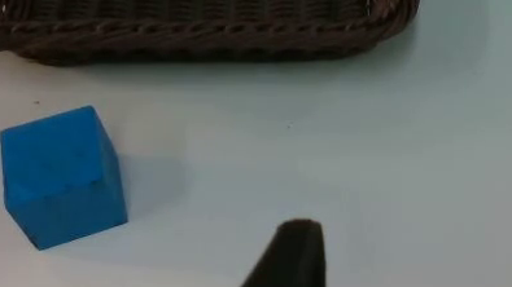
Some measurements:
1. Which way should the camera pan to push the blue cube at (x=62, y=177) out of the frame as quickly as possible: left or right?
right
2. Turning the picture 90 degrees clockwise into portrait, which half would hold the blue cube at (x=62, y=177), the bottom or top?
top
